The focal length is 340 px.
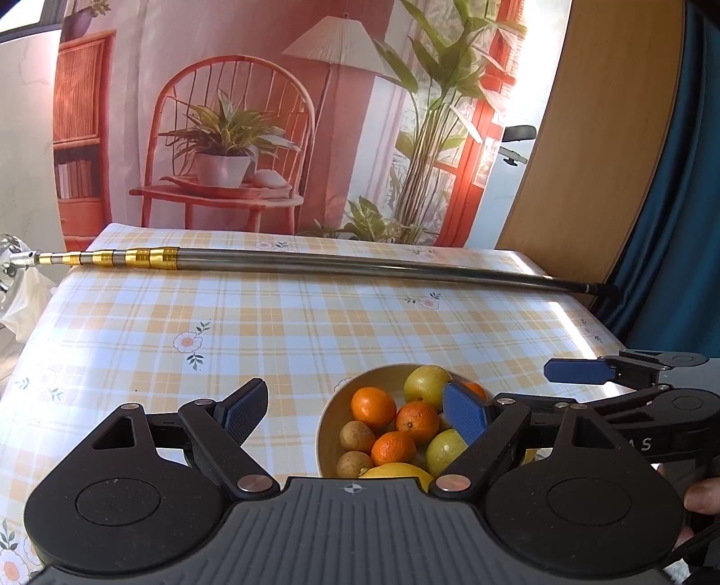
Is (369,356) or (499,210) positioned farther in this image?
(499,210)

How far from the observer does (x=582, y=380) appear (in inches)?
7.89

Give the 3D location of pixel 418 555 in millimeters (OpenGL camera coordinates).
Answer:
(10, -40, -41)

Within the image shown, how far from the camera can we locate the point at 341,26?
567 millimetres

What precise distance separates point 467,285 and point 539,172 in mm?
421

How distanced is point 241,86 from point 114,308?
1.909 feet

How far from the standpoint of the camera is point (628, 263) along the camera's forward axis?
2.039 ft

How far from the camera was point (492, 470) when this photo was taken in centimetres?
6.3

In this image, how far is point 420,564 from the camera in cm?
3.9

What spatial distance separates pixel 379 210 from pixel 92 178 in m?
0.800

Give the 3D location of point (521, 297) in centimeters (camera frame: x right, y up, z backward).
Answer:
(30.2, 1.0, -54.9)

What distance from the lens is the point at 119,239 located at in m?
0.445

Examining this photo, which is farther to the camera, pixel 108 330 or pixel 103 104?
pixel 103 104

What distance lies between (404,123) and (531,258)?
0.472m

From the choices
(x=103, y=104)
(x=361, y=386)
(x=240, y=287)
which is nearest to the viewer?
(x=361, y=386)

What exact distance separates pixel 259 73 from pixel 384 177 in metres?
0.413

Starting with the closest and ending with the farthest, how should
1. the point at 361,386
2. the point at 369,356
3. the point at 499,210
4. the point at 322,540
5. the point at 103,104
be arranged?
the point at 322,540
the point at 361,386
the point at 369,356
the point at 103,104
the point at 499,210

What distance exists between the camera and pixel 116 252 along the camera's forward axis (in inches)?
14.71

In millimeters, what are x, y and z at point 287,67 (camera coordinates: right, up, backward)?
(-147, 532, -614)

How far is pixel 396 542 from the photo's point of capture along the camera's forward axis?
0.146 ft

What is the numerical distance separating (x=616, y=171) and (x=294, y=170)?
794 millimetres

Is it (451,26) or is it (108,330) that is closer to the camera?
(108,330)

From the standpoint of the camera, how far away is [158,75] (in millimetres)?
547
